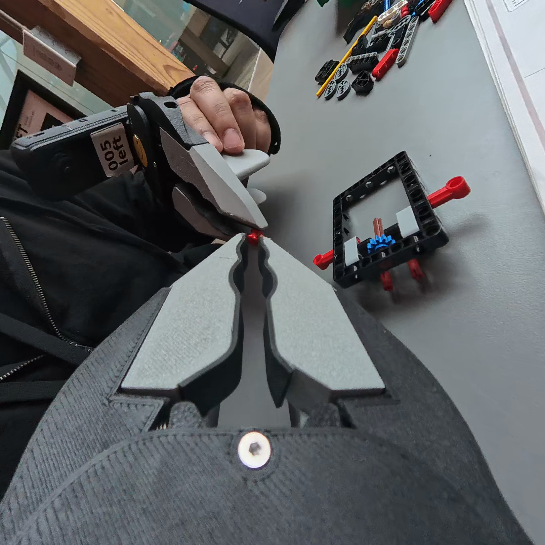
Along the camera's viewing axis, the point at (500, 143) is 15 cm out.
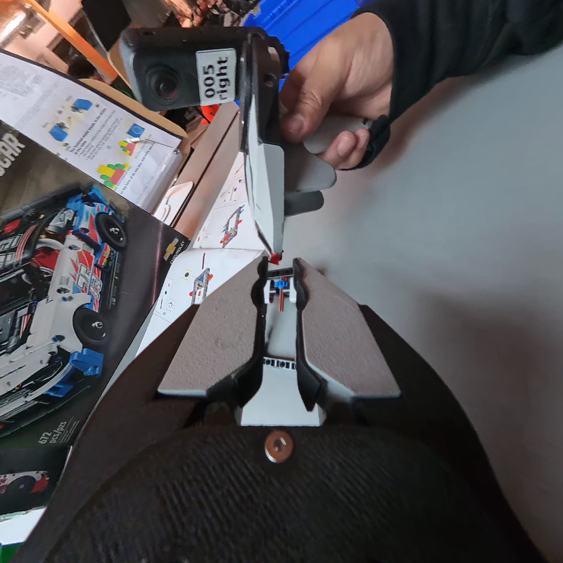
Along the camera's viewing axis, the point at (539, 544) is 10 cm out.
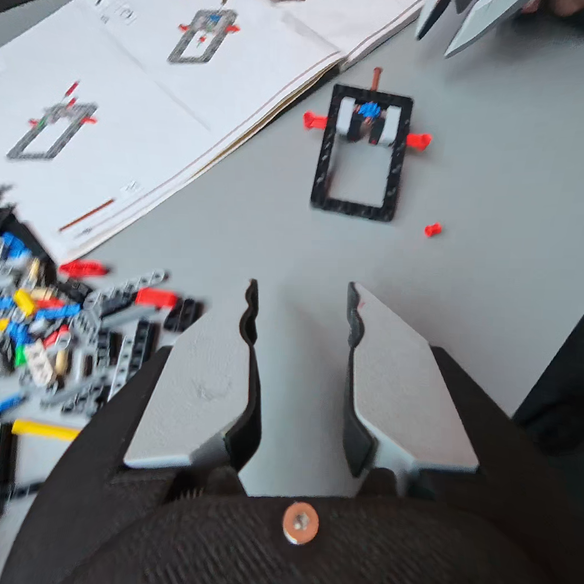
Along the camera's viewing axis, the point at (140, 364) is 16 cm out.
